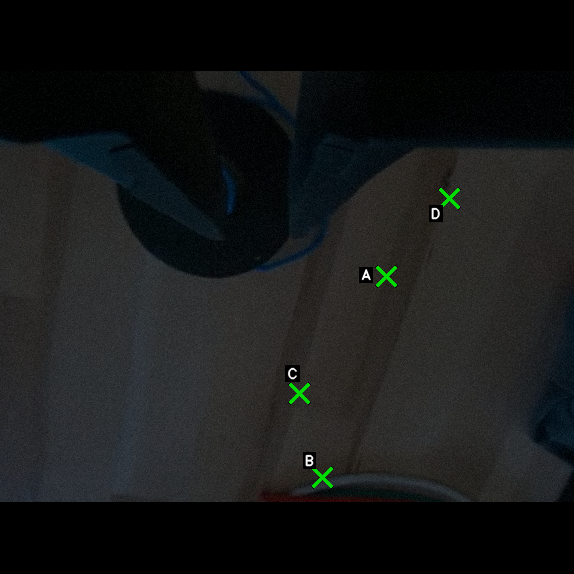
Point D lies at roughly 17.5 centimeters from the camera.
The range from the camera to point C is 20.6 centimeters.
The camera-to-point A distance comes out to 18.6 centimeters.
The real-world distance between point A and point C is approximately 7.7 centimeters.
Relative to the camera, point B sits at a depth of 22.5 centimeters.
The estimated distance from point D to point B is 16.9 centimeters.
